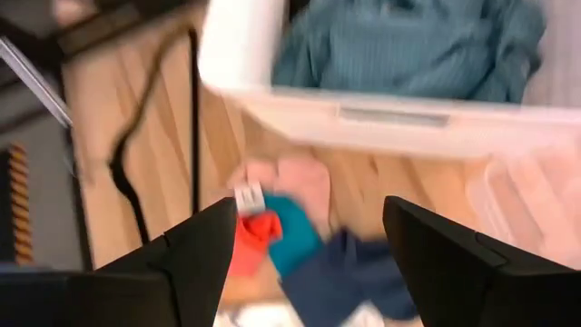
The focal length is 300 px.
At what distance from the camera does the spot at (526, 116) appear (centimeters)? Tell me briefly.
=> Roughly 18.0cm from the viewpoint.
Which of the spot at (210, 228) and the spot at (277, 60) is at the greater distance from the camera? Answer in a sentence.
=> The spot at (277, 60), it's more distant.
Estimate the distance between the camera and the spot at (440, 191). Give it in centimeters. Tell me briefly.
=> 37.6cm from the camera.
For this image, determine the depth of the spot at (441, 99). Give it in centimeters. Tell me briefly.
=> About 26.9cm from the camera.
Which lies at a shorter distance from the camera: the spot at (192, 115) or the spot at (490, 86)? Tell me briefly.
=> Should be the spot at (490, 86).
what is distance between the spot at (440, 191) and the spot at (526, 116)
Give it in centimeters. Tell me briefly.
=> Looks like 21.1cm.
